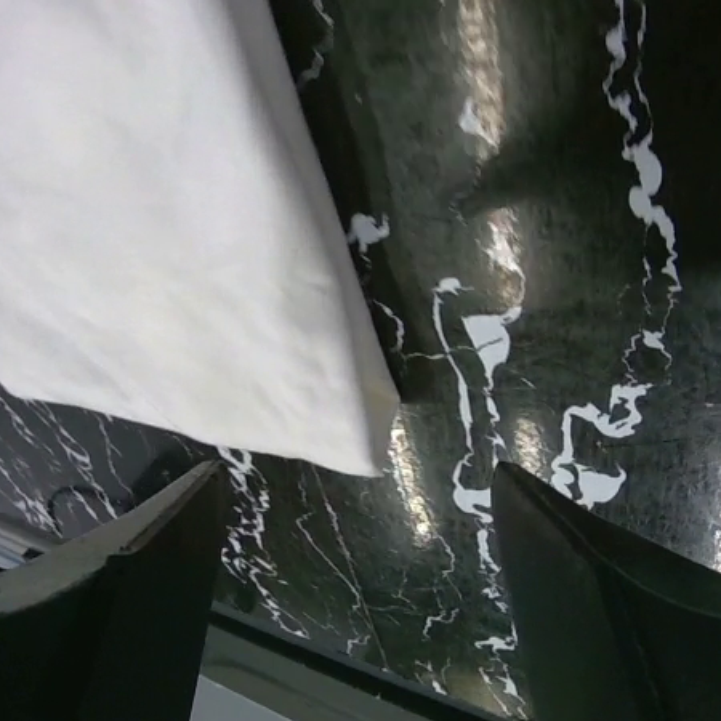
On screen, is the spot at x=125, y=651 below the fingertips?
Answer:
Yes.
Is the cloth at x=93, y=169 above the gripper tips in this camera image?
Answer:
Yes.
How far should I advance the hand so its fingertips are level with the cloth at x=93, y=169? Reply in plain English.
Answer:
The cloth lies ahead of the gripper tips, along the gripper axis, by 100 millimetres.
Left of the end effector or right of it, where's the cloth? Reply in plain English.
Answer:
The side of the gripper that the cloth is on is the left.
